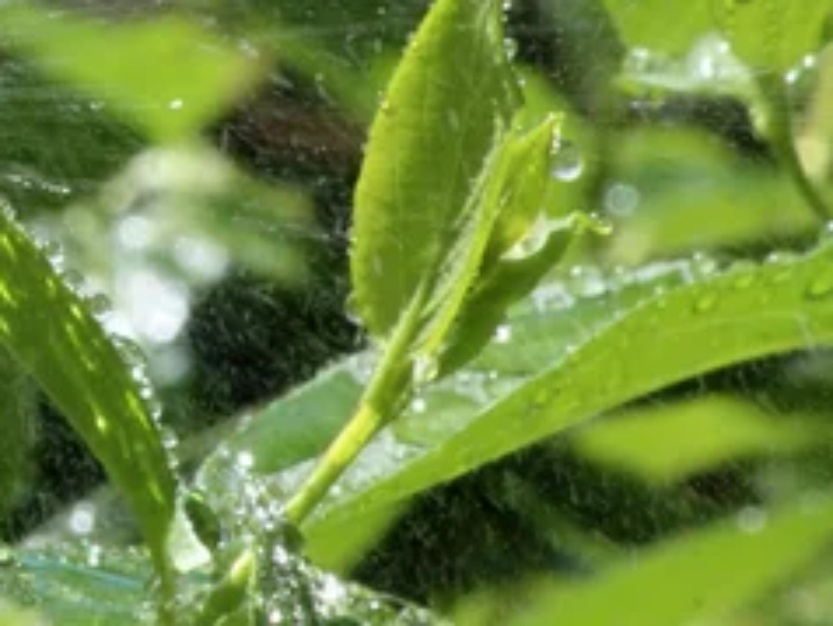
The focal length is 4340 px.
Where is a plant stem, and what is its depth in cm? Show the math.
Position in the image: (785, 141)
Opposite edges: (761, 78), (824, 222)
Apparent size = √((824 - 761)² + (222 - 78)²) = 157 px
Real size ≈ 1.3 cm
Distance from the camera = focal length · real size / apparent size = 4340 · 1.3 / 157 = 35.9 cm
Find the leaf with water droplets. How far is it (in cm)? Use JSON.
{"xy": [19, 302], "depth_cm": 25.6}
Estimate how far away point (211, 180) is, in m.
0.46
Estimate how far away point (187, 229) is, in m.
0.46
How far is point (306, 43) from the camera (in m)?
0.47
